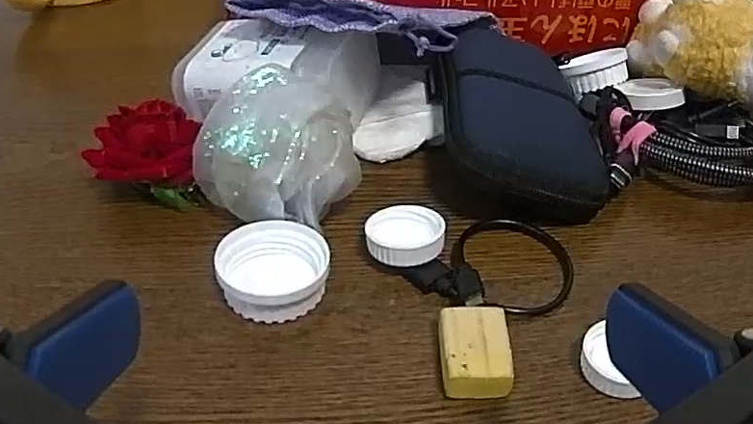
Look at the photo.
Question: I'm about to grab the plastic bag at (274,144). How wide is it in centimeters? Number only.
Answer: 5.8

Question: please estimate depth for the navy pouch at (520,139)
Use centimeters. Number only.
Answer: 29.0

